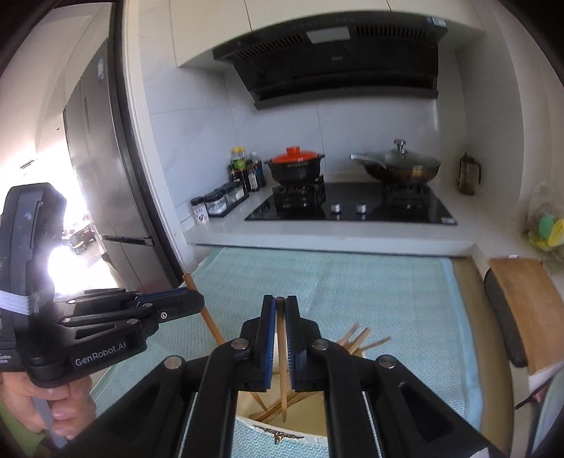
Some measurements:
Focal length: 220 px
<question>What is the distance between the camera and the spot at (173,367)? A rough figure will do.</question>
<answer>0.06 meters</answer>
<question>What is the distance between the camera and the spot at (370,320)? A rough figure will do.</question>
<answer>0.40 meters</answer>
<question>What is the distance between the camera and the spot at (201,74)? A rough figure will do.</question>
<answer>0.78 meters</answer>
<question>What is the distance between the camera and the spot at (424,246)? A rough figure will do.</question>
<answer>0.50 meters</answer>
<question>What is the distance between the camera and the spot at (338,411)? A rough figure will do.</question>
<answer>0.05 meters</answer>
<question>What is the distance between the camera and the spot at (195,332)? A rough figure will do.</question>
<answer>0.46 meters</answer>
